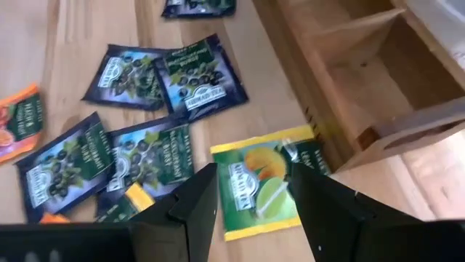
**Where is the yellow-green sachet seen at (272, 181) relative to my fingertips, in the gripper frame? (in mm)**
right by 14 millimeters, then down by 34 millimeters, then forward by 45 millimeters

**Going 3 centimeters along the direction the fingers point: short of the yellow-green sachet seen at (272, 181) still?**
yes

